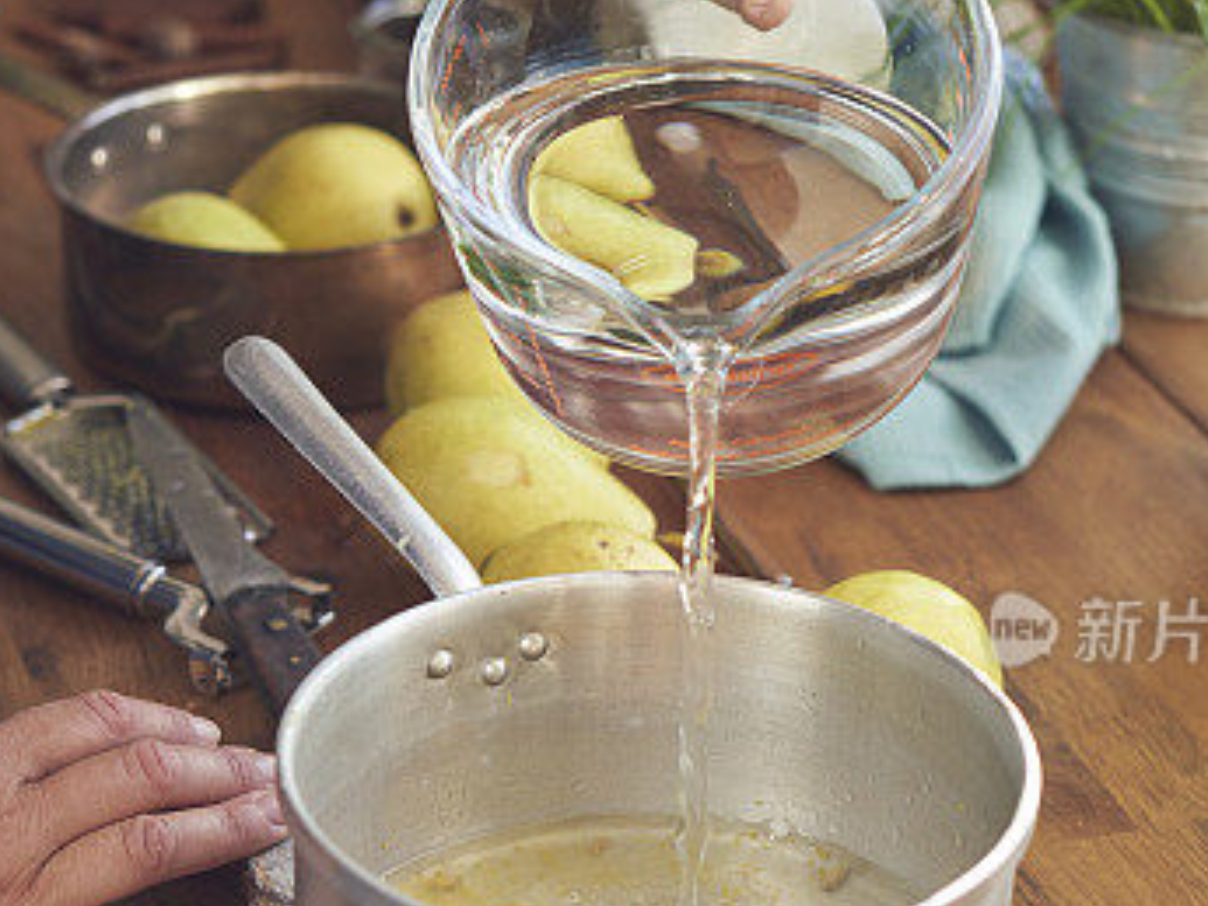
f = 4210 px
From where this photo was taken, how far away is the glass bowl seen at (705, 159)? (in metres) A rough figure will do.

1.3

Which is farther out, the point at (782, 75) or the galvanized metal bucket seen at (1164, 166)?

galvanized metal bucket seen at (1164, 166)

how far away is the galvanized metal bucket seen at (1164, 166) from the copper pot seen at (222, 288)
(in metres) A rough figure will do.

0.4

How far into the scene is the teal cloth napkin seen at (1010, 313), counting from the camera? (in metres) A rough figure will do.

1.6

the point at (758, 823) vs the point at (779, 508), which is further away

point at (779, 508)

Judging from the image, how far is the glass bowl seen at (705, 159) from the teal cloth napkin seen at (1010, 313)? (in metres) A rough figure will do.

0.3

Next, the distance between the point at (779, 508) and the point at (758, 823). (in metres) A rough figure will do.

0.3

